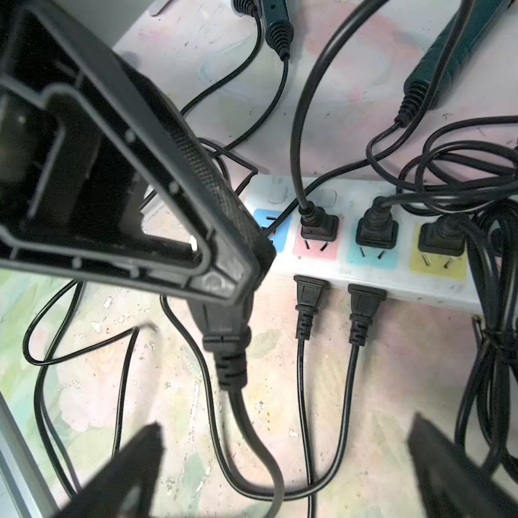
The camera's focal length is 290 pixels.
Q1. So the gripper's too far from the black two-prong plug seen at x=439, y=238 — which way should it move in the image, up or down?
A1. up

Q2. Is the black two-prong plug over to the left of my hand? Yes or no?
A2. no

